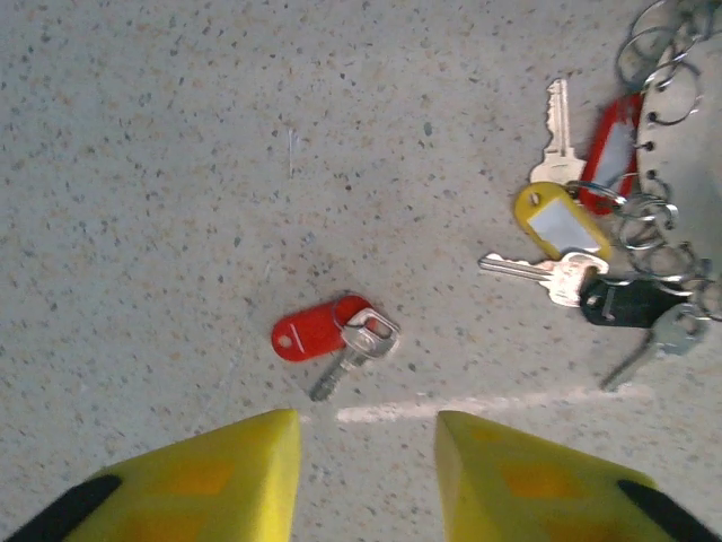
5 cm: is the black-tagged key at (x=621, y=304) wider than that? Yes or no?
no

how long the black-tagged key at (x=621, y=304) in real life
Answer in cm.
Roughly 4.2 cm at its longest.

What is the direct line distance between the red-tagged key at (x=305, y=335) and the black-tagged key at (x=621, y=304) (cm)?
Straight line: 14.0 cm.

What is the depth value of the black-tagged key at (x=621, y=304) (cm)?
Maybe 19.1 cm.

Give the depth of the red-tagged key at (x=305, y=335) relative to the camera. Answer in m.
The camera is 0.197 m from the red-tagged key at (x=305, y=335).

